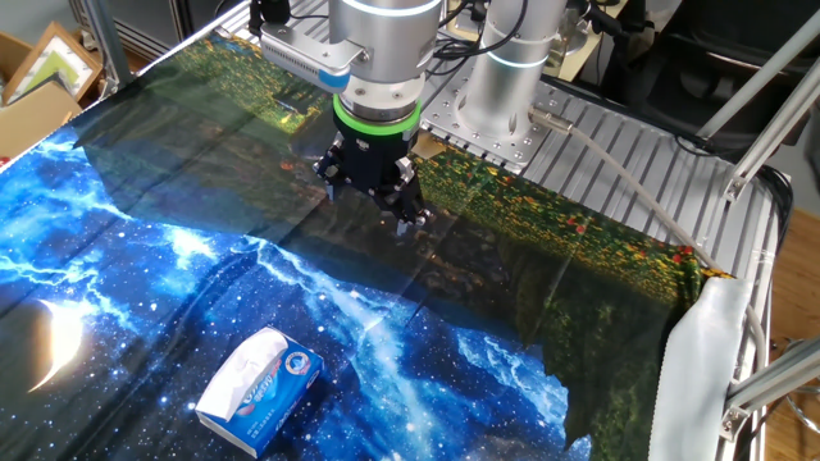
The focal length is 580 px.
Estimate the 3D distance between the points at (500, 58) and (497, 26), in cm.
5.6
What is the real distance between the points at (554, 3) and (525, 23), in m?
0.05
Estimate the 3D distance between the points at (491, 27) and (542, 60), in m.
0.11
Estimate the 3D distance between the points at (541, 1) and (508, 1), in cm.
5.6
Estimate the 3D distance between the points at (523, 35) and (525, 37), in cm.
0.7
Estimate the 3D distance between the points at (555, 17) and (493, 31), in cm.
10.4
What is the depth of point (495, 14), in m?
0.98
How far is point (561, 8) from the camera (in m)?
0.95
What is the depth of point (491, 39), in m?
1.01
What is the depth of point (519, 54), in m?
1.00
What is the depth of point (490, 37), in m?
1.01
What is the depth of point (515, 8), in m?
0.94
